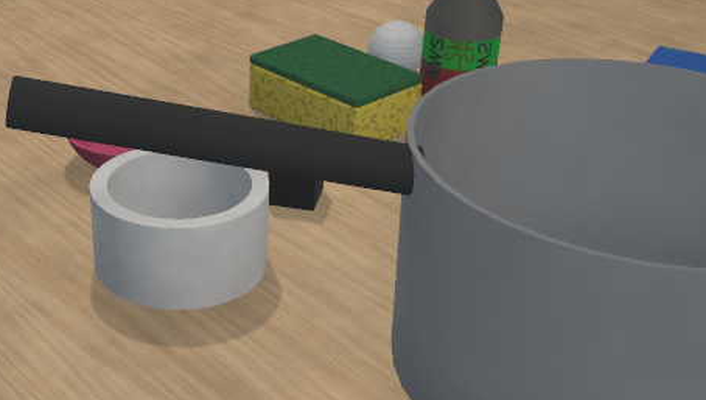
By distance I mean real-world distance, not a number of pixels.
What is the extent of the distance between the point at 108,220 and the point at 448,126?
0.572 ft

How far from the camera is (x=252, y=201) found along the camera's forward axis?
0.544 metres

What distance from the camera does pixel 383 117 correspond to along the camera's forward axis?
712mm

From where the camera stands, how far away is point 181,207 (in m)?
0.607

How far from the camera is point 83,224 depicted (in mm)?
606

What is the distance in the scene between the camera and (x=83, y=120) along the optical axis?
42.3 cm

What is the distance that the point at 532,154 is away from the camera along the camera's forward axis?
22.68 inches

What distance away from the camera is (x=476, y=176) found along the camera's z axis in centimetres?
56.6

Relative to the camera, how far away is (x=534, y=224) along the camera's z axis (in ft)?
1.958

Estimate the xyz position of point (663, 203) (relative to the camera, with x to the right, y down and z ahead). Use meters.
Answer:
(0.161, 0.002, 0.581)

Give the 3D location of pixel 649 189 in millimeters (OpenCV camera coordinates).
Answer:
(154, -6, 581)

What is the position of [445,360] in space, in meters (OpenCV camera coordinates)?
(0.038, 0.067, 0.455)

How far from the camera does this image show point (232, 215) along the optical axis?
0.531 m
